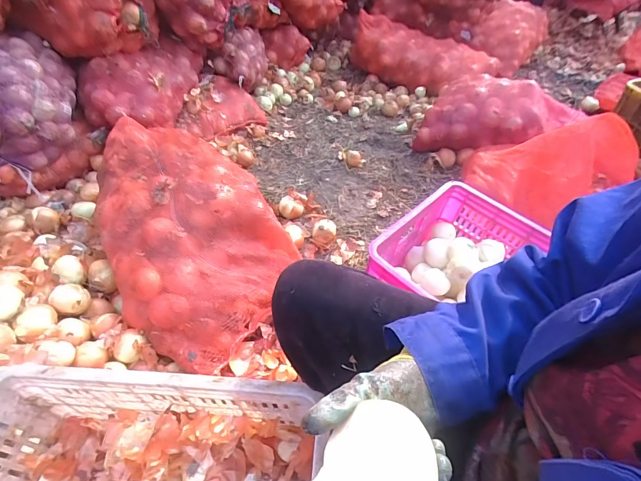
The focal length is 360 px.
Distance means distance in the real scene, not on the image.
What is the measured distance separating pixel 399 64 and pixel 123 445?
2.20m

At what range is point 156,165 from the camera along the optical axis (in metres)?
0.96

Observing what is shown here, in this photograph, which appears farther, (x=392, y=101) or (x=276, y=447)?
(x=392, y=101)

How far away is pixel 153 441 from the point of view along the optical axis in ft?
1.80

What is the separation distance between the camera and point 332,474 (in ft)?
0.78

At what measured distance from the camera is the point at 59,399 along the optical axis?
2.035 ft

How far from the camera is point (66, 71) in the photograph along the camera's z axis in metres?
1.12

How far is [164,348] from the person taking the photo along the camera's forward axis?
2.660 ft

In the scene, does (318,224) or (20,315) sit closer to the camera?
(20,315)

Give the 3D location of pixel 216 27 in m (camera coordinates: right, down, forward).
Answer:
(-0.364, -0.744, 1.253)

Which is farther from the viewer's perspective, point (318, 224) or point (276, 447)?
point (318, 224)

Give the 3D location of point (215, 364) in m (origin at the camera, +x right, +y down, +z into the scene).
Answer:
(-0.229, 0.270, 0.782)

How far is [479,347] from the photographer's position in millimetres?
326

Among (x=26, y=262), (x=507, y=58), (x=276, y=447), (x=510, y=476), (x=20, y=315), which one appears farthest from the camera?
(x=507, y=58)

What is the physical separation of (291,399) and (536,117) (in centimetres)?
141.5

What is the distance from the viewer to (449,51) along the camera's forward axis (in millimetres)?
2076

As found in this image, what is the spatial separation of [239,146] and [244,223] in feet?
2.04

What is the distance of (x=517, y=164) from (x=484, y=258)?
472 millimetres

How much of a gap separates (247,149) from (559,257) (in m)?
1.26

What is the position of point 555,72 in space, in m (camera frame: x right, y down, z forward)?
(1.483, -1.061, 2.258)

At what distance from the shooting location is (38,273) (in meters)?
0.87

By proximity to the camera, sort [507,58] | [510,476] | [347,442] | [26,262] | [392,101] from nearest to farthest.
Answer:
[347,442] → [510,476] → [26,262] → [392,101] → [507,58]

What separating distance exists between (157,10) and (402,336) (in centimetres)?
141.4
